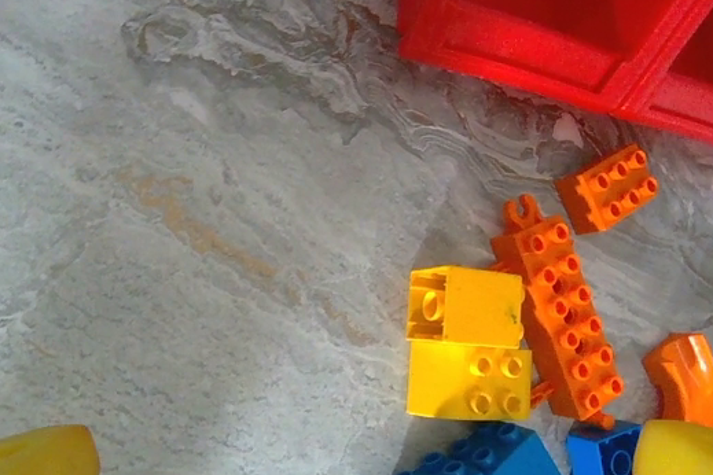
Which one is closer to the lens, the orange brick at (613,188) or the yellow brick at (460,305), in this image?
=> the yellow brick
What's the yellow brick at (460,305)'s width?
=> about 3.1 cm
What distance is there between the orange brick at (613,188) and the yellow brick at (460,305)?
=> about 12.2 cm
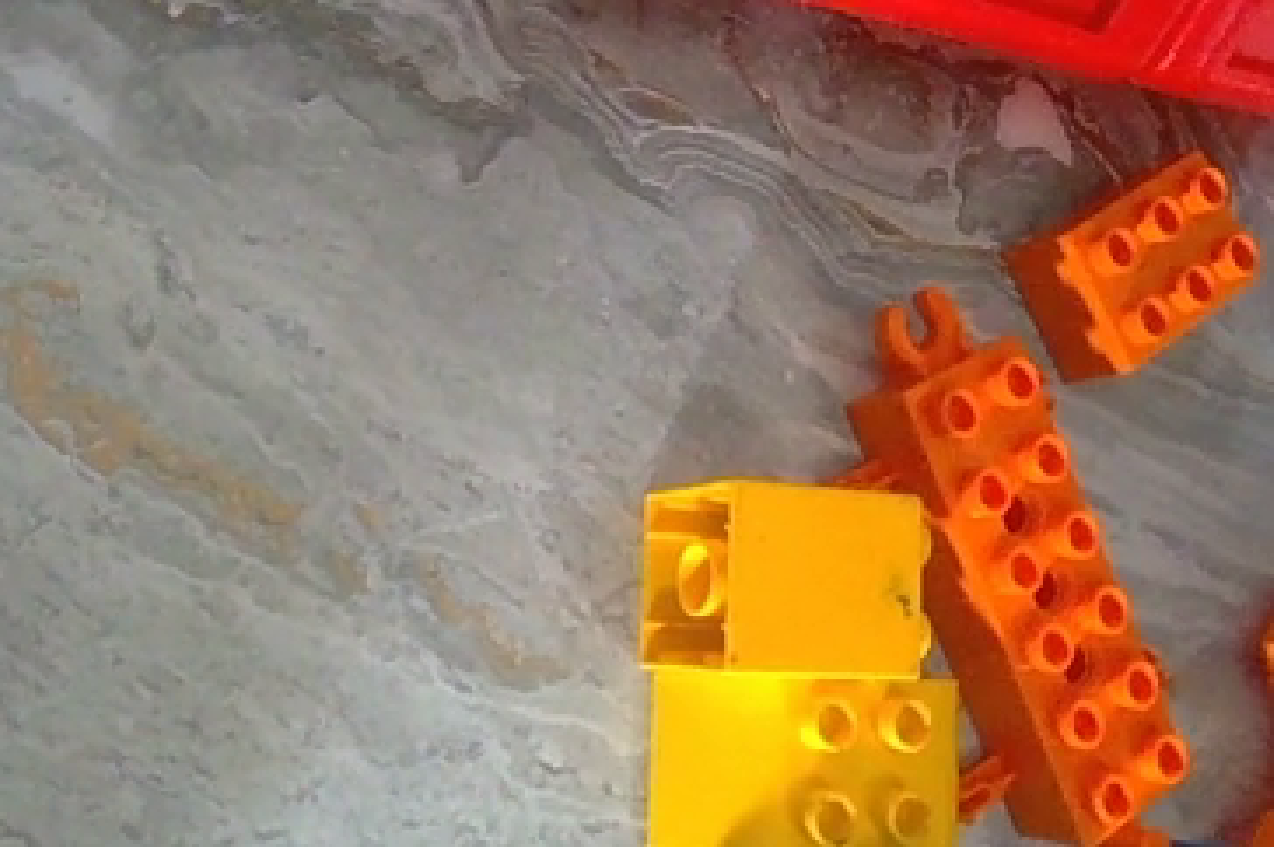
Which one is closer to the lens, the yellow brick at (796,579) or the orange brick at (1160,260), in this image?
=> the yellow brick
What distance is there between the orange brick at (1160,260) and the yellow brick at (796,579)?
=> about 12.2 cm
